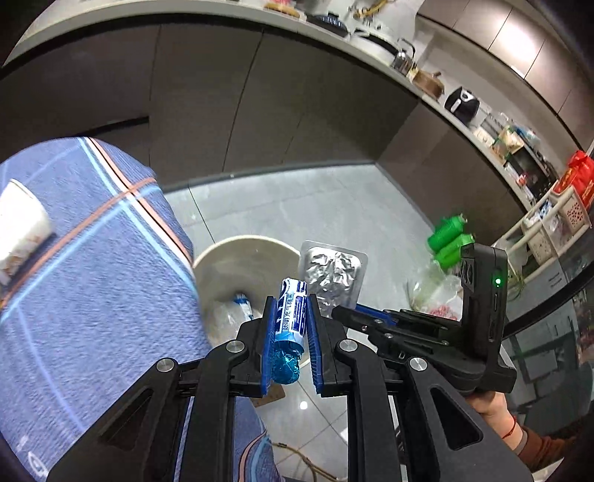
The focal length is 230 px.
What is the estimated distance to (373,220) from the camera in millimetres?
1289

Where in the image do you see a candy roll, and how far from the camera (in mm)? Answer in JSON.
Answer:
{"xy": [293, 310], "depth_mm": 115}

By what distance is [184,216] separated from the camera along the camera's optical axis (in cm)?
84.7

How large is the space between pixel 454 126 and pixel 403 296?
123.1 centimetres

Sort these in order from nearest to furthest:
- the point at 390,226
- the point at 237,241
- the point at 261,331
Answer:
1. the point at 261,331
2. the point at 237,241
3. the point at 390,226

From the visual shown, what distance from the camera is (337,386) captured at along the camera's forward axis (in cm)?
6.2

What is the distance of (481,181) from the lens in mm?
1092

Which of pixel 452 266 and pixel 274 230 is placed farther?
pixel 452 266

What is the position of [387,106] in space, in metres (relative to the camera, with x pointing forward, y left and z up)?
(1.140, -0.604, 0.904)

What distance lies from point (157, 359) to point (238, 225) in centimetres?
83.2

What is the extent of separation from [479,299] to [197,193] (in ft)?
3.366

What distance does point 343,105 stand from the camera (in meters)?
0.982

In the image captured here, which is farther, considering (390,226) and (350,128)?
(390,226)

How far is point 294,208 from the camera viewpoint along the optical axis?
1.094m

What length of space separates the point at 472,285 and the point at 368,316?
0.093 meters

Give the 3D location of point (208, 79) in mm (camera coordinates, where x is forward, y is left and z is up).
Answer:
(550, 267, 548)

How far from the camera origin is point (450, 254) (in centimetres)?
112.8

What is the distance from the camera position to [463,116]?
3.640 ft
